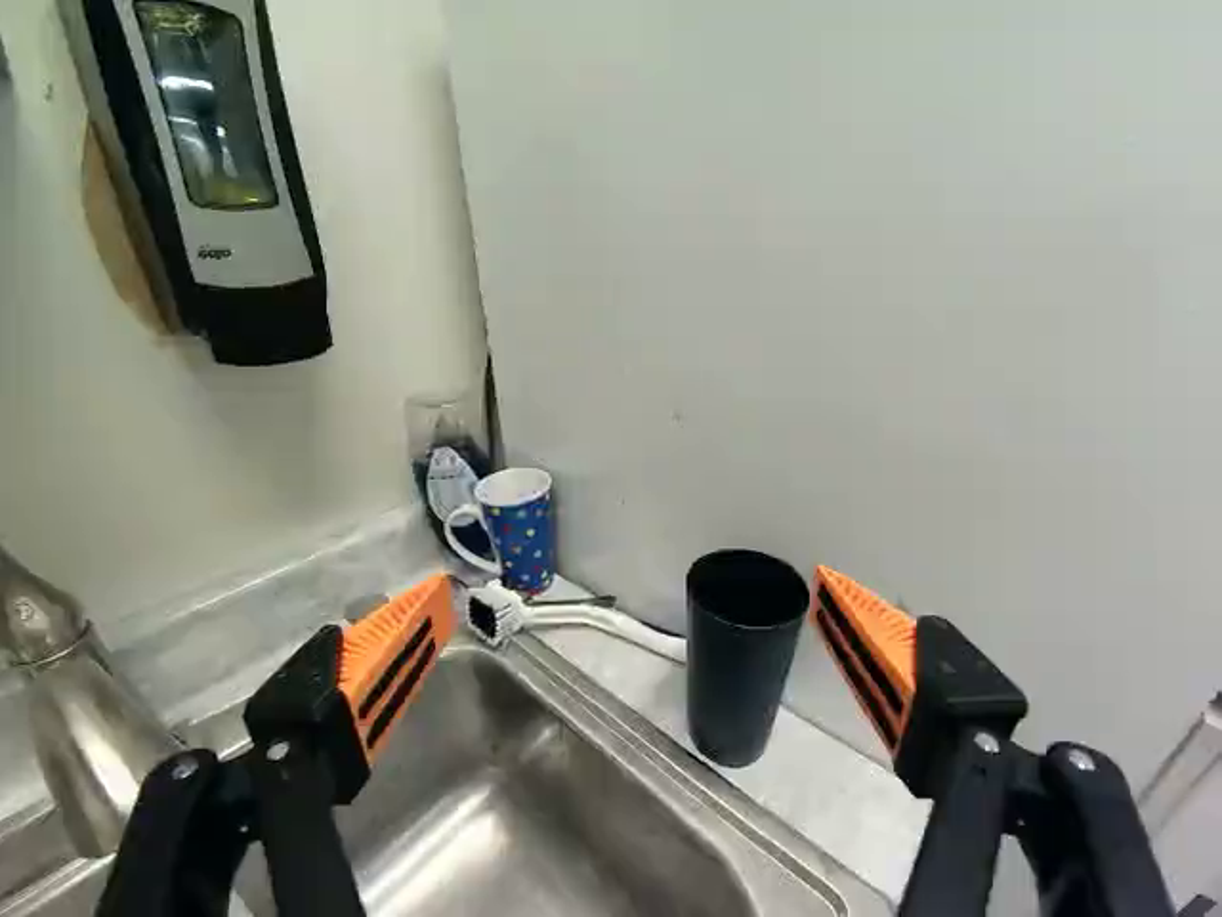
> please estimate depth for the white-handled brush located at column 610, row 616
51.4cm
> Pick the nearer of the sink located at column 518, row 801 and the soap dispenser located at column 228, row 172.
the soap dispenser
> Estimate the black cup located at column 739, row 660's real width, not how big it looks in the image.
7.9cm
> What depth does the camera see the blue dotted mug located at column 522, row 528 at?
52.0cm
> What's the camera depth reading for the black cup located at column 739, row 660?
32.0cm
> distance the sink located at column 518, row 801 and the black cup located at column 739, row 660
38.4cm
